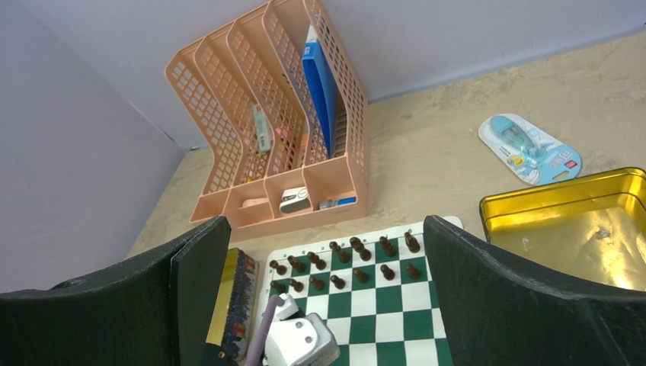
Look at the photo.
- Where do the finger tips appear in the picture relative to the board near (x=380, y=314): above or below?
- Above.
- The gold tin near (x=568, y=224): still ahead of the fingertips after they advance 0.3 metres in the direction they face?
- No.
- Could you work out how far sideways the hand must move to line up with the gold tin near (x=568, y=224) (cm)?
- Right 29.4 centimetres.
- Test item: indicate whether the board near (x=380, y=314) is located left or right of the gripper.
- Right.
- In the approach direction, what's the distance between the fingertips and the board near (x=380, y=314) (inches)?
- ~2.4 inches.
